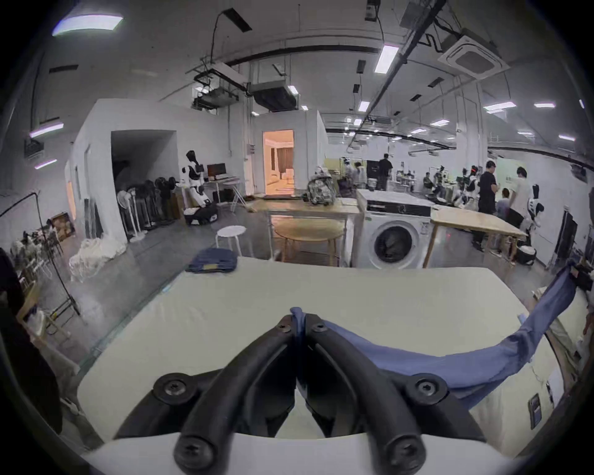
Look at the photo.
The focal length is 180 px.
Operator: Tell me how far into the scene pixel (x=200, y=316) sits, measured from the camera.
Robot: Roughly 57 cm.
Operator: Point to a folded dark blue garment, then give the depth in cm.
Robot: (x=212, y=261), 90 cm
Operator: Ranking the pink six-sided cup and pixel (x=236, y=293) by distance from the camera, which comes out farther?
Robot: This image doesn't seem to have a pink six-sided cup in it.
